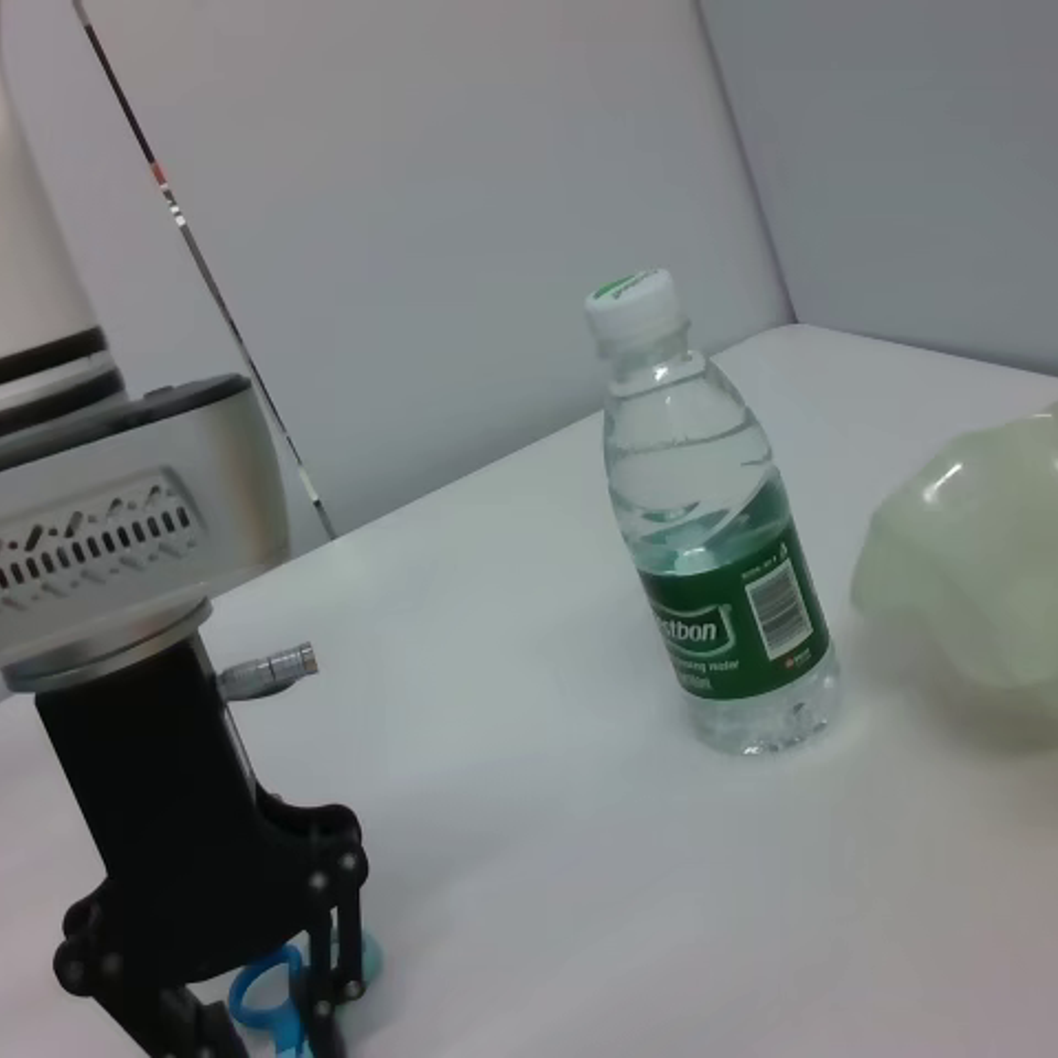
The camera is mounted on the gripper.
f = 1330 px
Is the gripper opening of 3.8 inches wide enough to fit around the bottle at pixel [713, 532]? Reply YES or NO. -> YES
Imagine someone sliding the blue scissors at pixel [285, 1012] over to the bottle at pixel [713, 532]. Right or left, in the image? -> right
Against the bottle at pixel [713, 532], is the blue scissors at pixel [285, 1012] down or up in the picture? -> down
